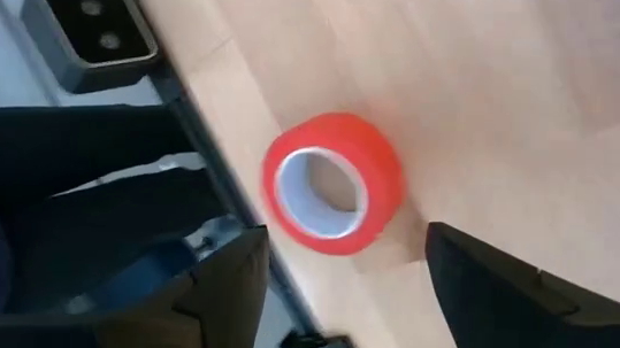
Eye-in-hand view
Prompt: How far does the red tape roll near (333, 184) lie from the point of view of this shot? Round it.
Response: Approximately 0.19 m

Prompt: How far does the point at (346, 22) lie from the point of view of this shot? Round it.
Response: Approximately 0.16 m

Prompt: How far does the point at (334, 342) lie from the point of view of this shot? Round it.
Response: Approximately 0.22 m

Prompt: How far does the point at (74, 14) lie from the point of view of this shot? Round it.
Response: Approximately 0.17 m

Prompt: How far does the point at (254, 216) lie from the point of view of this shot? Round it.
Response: Approximately 0.22 m

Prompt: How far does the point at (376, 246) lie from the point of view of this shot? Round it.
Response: Approximately 0.19 m

